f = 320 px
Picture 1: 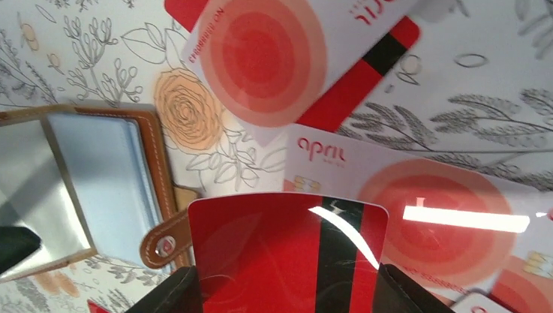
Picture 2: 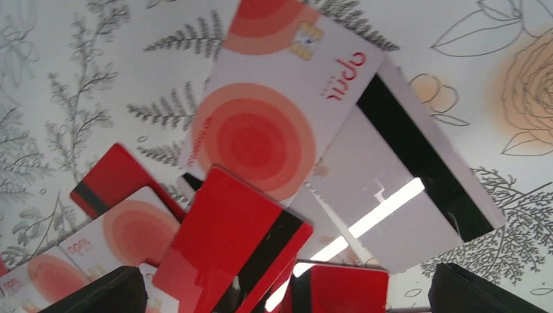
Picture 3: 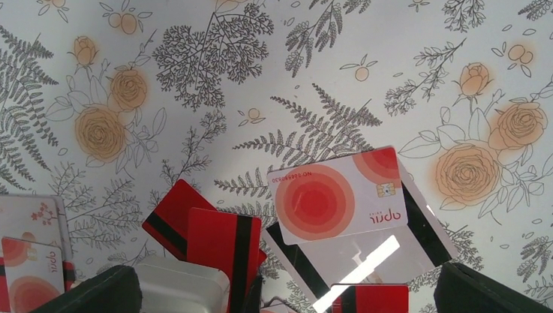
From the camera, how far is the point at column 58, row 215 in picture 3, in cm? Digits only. 25.6
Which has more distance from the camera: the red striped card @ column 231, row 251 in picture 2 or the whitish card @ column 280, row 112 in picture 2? red striped card
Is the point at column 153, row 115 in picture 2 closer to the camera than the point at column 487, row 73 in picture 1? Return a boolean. false
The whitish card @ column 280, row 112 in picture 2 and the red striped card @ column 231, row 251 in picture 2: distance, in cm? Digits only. 7.6
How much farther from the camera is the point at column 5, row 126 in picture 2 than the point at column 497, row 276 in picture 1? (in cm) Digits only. 5.8
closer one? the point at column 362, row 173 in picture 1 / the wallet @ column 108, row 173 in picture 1 point at column 362, row 173 in picture 1
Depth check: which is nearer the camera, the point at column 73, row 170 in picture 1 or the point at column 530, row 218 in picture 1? point at column 530, row 218 in picture 1
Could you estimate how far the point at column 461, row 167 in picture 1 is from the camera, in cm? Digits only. 10.4
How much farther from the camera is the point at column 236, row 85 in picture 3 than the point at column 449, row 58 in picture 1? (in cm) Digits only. 11.9
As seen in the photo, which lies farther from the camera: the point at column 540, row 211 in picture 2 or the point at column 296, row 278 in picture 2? point at column 296, row 278 in picture 2
